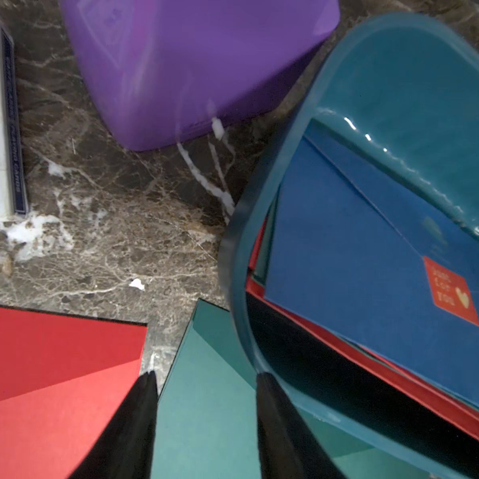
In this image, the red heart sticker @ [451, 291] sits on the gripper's right.
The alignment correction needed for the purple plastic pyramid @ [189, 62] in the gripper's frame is 0.4 centimeters left and 9.5 centimeters up.
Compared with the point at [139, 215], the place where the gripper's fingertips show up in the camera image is lower.
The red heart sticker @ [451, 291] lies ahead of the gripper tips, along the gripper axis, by 5.3 centimeters.
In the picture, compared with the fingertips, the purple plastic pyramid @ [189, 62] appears higher.
